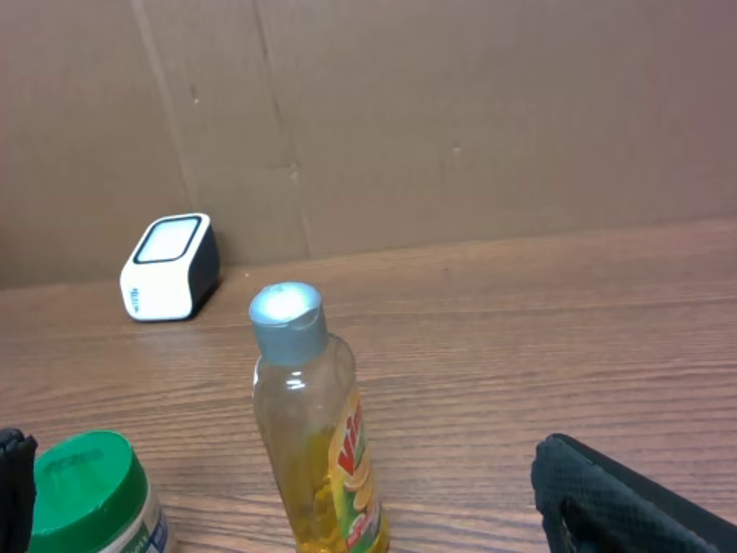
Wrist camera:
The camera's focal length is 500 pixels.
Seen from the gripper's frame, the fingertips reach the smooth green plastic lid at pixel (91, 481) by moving ten centimetres left, thirteen centimetres down and eleven centimetres forward.
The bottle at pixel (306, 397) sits twelve centimetres from the gripper's fingertips.
